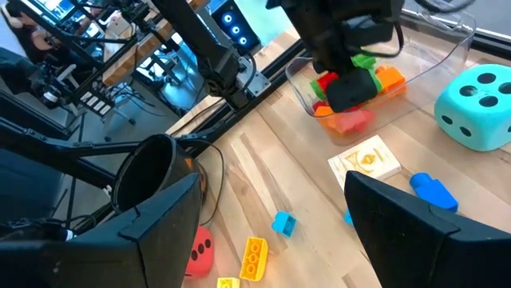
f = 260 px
If a sensor reports each object's distance from the lens in meters, which reading would be higher, the green block at (314,85) or the light blue block at (473,105)?
Answer: the green block
Suppose you skip the green block at (314,85) except when it is nearer the camera than the light blue block at (473,105). Do you skip the green block at (314,85)?
Answer: yes
If this photo were flipped upside down, would the green block at (314,85) appear below the yellow block at (256,249)?
Answer: yes
To blur out the light blue block at (473,105) for privacy, which half of the image can stay sharp, left or right?
Answer: left
Suppose a tracker confused the two and placed the yellow block at (256,249) at the light blue block at (473,105)'s location. In the image, is its error toward the left or right?
Answer: right
If the gripper's shell got scuffed by the green block at (314,85), which side, right or left in the camera's view, would the scuff least likely be on?
Answer: left
